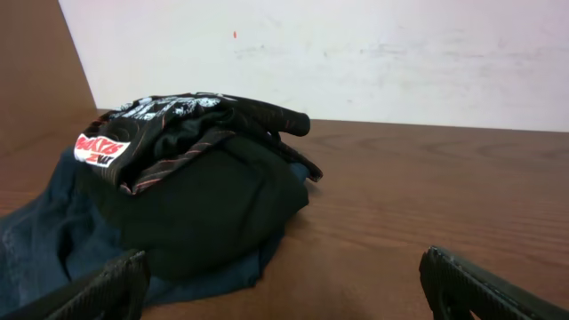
Q1. I'd like the distance from the camera to point (439, 172). (in cm) Roughly is fine. Digits only.
A1. 45

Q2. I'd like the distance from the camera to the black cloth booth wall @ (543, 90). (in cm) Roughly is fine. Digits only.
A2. not in this picture

